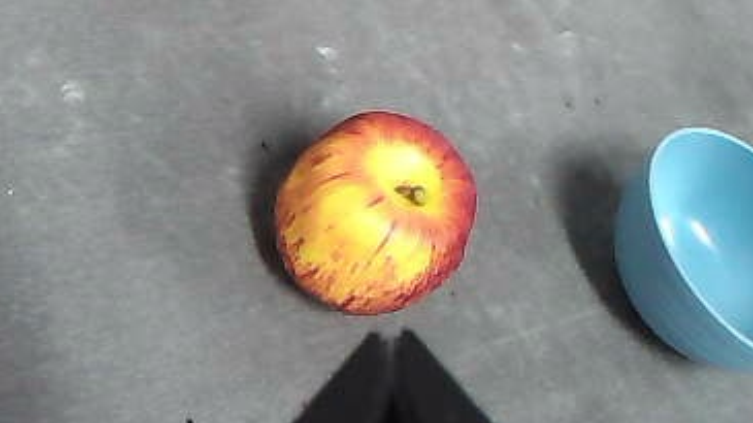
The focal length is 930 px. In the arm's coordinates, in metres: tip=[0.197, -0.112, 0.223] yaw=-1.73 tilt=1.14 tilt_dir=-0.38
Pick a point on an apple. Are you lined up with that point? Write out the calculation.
Apple: at (374, 215)
Going straight down, the gripper lands: below the picture
Gap right in the picture ≈ 0.061 m
Gap up in the picture ≈ 0.138 m
Picture right, in the arm's axes = (cos(yaw), sin(yaw)) = (cos(-1.73), sin(-1.73)) = (-0.159, -0.987)
Picture up, in the arm's axes = (-sin(yaw), cos(yaw)) = (0.987, -0.159)
Move = gap right × picture right + gap up × picture up = 0.061 × (-0.159, -0.987) + 0.138 × (0.987, -0.159) = (0.127, -0.082) m
Target = tip + move = (0.197, -0.112) + (0.127, -0.082) = (0.324, -0.194) m
Distance to move = √(0.127² + (-0.082)²) = 0.151 m
Lined up (within 0.02 m)? 0.151 ≥ 0.02, so no
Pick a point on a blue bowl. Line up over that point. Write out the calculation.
Blue bowl: at (733, 246)
Going straight down, the gripper lands: below the picture
Gap right in the picture ≈ 0.286 m
Gap up in the picture ≈ 0.222 m
Picture right, in the arm's axes = (cos(yaw), sin(yaw)) = (cos(-1.73), sin(-1.73)) = (-0.159, -0.987)
Picture up, in the arm's axes = (-sin(yaw), cos(yaw)) = (0.987, -0.159)
Move = gap right × picture right + gap up × picture up = 0.286 × (-0.159, -0.987) + 0.222 × (0.987, -0.159) = (0.174, -0.318) m
Target = tip + move = (0.197, -0.112) + (0.174, -0.318) = (0.371, -0.430) m
Distance to move = √(0.174² + (-0.318)²) = 0.362 m
Lined up before the move (within 0.02 m)? 0.362 ≥ 0.02, so no
